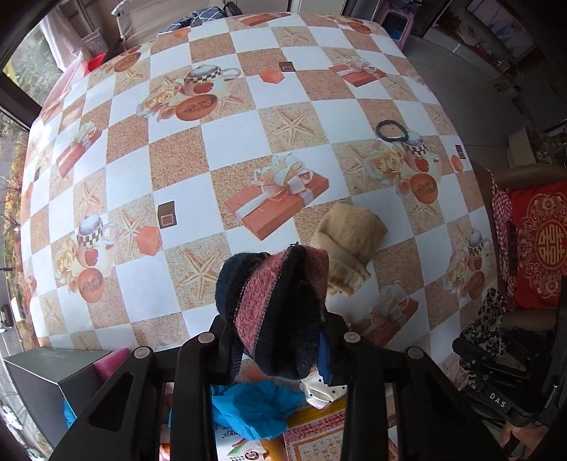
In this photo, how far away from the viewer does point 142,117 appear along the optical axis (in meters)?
0.202

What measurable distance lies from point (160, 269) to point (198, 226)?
0.058 m

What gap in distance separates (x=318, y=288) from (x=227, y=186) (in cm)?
14.6

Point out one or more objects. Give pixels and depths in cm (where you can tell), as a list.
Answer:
- table (177, 159): 20.2 cm
- blue cloth (255, 407): 13.9 cm
- dark box (46, 376)
- red cushion (542, 244)
- black hair band (391, 131)
- folded tan cloth (347, 241): 15.7 cm

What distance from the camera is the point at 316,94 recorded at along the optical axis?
0.222 meters

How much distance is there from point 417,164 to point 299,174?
164 millimetres

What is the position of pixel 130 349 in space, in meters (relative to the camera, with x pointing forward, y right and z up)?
(0.178, -0.163, -0.118)

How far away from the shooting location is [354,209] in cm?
16.6

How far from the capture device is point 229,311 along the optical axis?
8.2 centimetres

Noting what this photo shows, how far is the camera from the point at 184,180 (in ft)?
0.658

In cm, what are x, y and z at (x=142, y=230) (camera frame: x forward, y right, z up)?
(19.2, -13.8, 1.2)

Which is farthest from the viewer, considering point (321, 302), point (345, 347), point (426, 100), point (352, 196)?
point (426, 100)

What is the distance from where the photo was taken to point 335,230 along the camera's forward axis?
162mm

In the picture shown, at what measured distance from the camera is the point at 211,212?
0.200 m

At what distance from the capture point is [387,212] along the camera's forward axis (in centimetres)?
21.6

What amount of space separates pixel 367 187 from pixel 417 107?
0.191 meters

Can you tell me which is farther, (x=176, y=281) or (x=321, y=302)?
(x=176, y=281)

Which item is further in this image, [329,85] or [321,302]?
[329,85]
